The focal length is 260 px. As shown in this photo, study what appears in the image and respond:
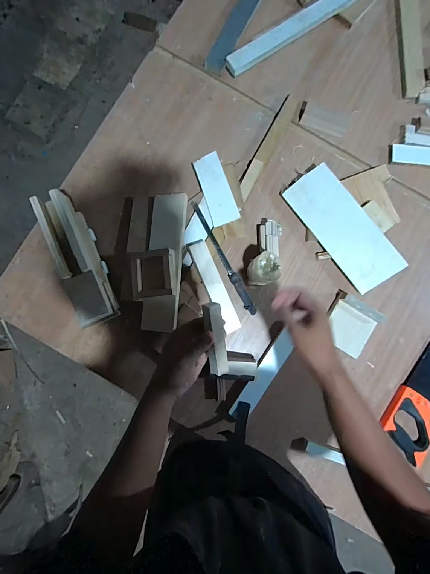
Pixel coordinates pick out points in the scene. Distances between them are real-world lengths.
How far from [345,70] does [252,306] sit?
26.63 inches

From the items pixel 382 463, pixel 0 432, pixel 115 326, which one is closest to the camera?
pixel 382 463

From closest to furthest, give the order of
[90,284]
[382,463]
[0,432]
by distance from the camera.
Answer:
[382,463]
[90,284]
[0,432]

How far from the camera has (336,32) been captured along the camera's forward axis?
26.92 inches

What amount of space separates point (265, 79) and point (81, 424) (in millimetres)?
1617

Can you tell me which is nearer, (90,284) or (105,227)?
(90,284)

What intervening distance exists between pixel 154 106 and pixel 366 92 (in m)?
0.56

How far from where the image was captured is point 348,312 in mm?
612

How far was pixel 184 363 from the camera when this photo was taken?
354 mm

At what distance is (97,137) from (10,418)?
146.6 centimetres

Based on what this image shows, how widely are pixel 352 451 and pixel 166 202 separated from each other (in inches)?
22.76

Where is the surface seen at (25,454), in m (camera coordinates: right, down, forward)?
(-0.970, 0.858, 1.310)

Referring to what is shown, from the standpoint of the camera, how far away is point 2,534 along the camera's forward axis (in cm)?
123.5

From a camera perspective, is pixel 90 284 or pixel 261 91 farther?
pixel 261 91

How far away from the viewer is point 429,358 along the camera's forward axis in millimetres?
622

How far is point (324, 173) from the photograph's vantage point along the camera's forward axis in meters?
0.61

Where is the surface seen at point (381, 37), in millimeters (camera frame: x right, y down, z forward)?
(454, -680, 696)

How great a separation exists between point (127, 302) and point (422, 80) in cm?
95.2

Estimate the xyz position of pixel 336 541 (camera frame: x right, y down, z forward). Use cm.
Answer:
(25.5, 53.2, 53.6)

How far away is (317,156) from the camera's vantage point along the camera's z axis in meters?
0.66

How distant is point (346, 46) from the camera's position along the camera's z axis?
2.239 feet

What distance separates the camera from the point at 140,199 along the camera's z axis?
63.6cm

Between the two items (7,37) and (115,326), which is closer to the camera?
(115,326)
